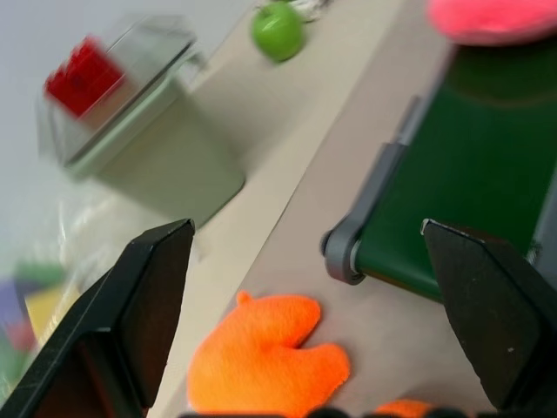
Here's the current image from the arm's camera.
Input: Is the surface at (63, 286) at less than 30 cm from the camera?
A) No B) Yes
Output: A
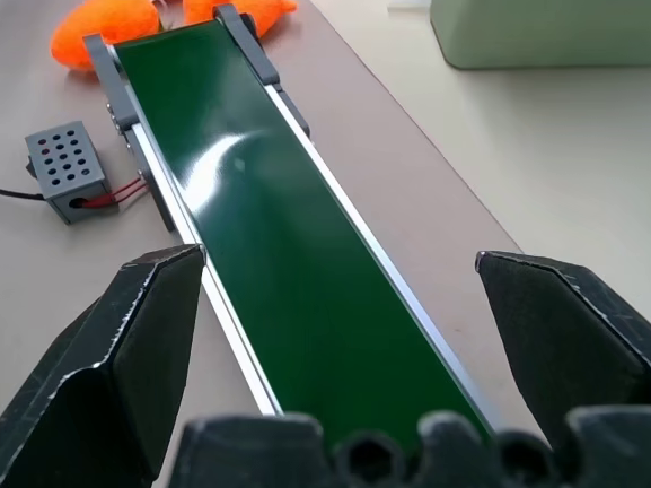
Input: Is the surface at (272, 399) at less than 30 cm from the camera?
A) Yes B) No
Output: A
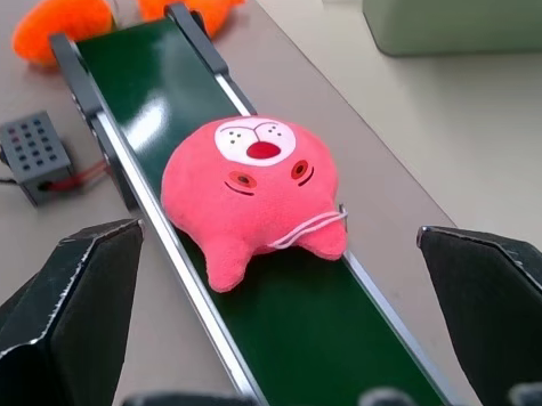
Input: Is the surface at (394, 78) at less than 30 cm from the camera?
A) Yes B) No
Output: B
